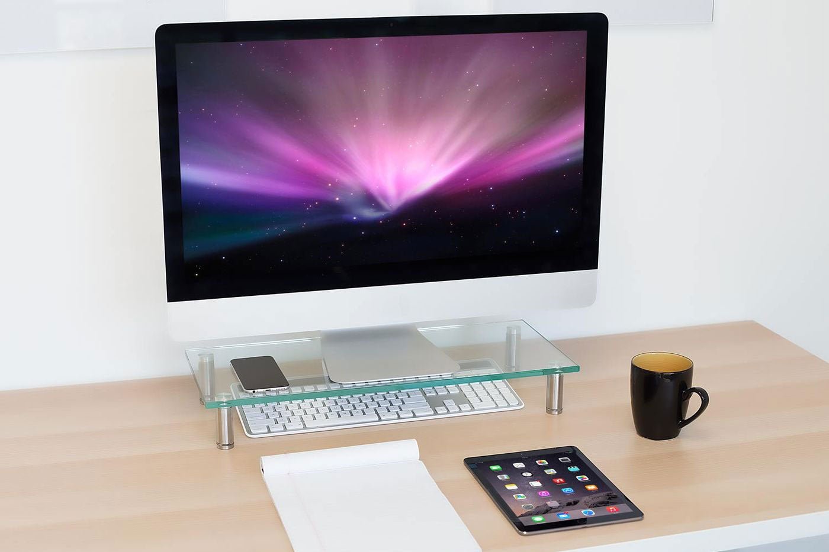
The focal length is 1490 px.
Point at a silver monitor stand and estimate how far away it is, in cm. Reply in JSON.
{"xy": [381, 354], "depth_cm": 217.3}
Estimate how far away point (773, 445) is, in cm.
209.3
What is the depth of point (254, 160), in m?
2.052
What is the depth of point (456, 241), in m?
2.167
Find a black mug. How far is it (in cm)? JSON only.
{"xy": [662, 394], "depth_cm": 207.8}
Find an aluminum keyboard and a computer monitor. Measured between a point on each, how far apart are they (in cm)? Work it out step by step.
Aluminum keyboard: at (370, 406), depth ≈ 219.8 cm
Computer monitor: at (378, 173), depth ≈ 210.9 cm
Gap across the image ≈ 33.7 cm
Depth gap = 219.8 - 210.9 = 8.9 cm
Distance = sqrt(gap across the image^2 + depth gap^2) = sqrt(33.7^2 + 8.9^2) = 34.9 cm
